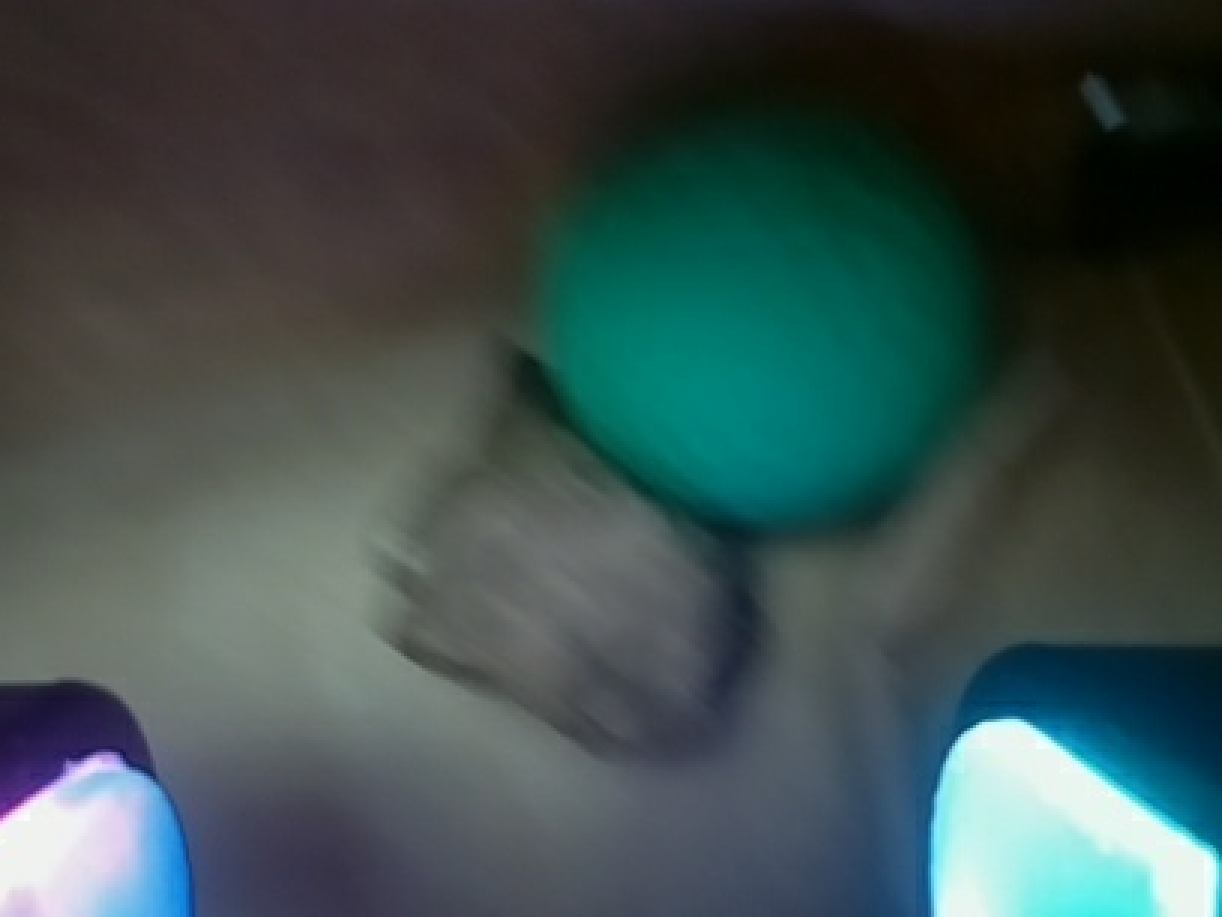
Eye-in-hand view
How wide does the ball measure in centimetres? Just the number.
4.0

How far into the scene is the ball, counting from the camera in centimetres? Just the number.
8.7

